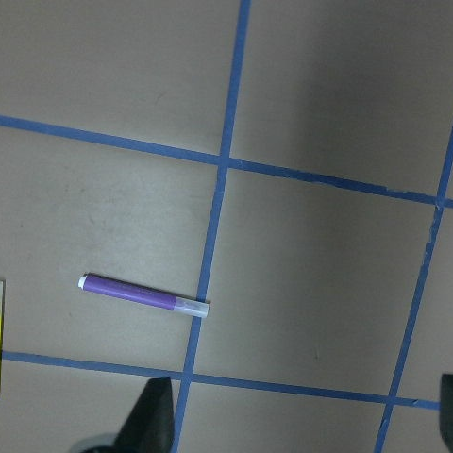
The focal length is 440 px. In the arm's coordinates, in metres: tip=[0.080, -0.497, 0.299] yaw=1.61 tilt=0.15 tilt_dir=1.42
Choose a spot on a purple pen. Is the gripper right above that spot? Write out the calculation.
Purple pen: at (109, 287)
Going straight down, the gripper lands at: (241, 242)
Gap right in the image ≈ -0.138 m
Gap up in the image ≈ -0.041 m
Image right, in the arm's axes = (cos(yaw), sin(yaw)) = (cos(1.61), sin(1.61)) = (-0.039, 0.999)
Image up, in the arm's axes = (-sin(yaw), cos(yaw)) = (-0.999, -0.039)
Move = gap right × image right + gap up × image up = -0.138 × (-0.039, 0.999) + (-0.041) × (-0.999, -0.039) = (0.046, -0.136) m
Target = tip + move = (0.080, -0.497) + (0.046, -0.136) = (0.126, -0.633) m
Distance to move = √(0.046² + (-0.136)²) = 0.144 m
Lined up (within 0.02 m)? 0.144 ≥ 0.02, so no
